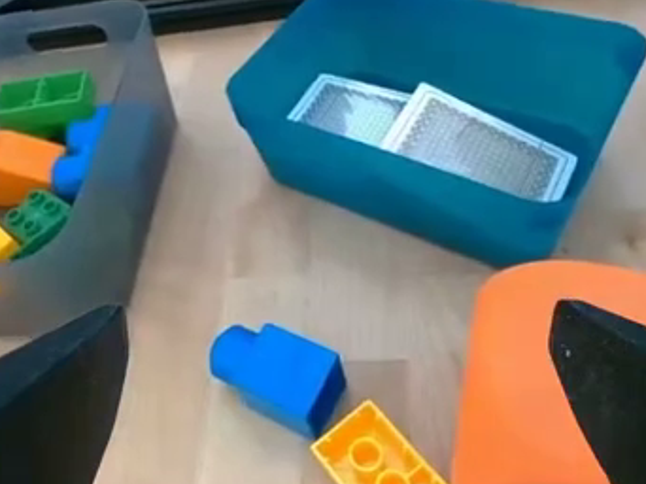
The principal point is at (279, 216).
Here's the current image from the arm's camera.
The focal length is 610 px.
Suppose the camera sits at the origin with axes x right, y down, z forward. Where, in m, is the orange die?

(0.075, 0.055, 0.192)

